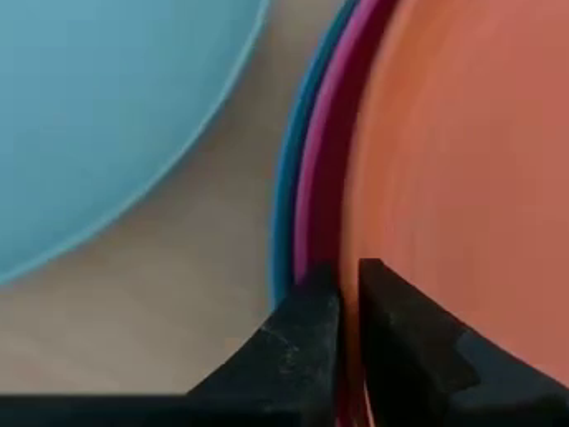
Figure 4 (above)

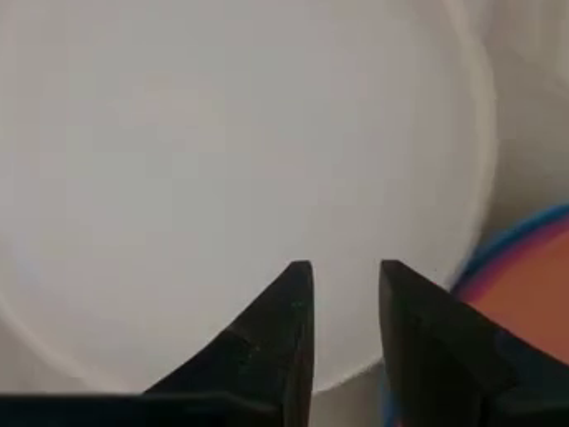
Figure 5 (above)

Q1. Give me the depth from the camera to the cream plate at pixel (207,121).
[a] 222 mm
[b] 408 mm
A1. [a] 222 mm

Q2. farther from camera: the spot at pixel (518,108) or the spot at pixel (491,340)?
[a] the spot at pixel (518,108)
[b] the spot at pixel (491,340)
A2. [a] the spot at pixel (518,108)

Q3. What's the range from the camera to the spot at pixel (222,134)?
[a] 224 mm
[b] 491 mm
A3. [a] 224 mm

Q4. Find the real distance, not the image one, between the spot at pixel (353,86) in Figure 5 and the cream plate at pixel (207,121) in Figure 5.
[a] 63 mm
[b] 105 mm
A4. [a] 63 mm

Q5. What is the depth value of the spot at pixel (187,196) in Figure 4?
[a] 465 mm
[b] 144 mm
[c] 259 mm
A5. [b] 144 mm

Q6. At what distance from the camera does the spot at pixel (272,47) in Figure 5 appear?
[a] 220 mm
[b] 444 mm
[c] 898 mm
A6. [a] 220 mm

